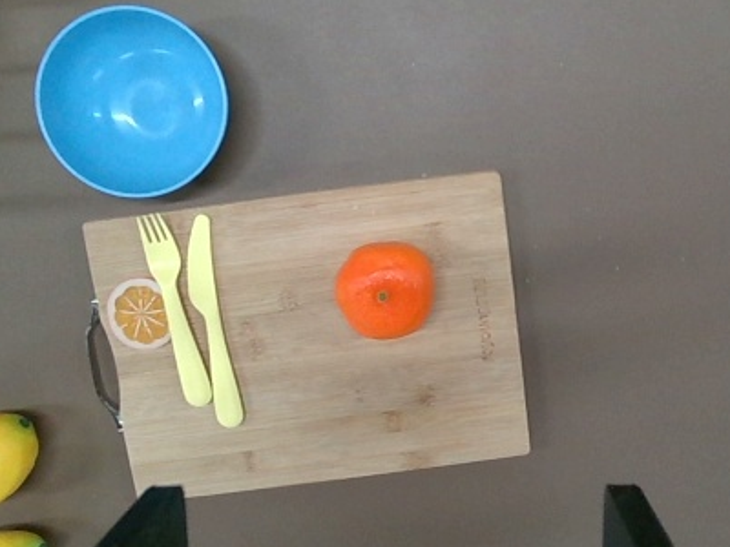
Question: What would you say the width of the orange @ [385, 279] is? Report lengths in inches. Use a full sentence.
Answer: Measured across, the orange @ [385, 279] comes to 2.8 inches.

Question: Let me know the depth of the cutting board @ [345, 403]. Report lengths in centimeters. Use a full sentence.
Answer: The range from the camera to the cutting board @ [345, 403] is 57.7 centimeters.

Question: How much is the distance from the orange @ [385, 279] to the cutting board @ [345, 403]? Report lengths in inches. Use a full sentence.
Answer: Taking depth into account, the orange @ [385, 279] and the cutting board @ [345, 403] are 5.3 inches apart.

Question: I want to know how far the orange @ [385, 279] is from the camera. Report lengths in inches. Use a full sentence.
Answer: In this image, the depth of the orange @ [385, 279] is roughly 19.8 inches.

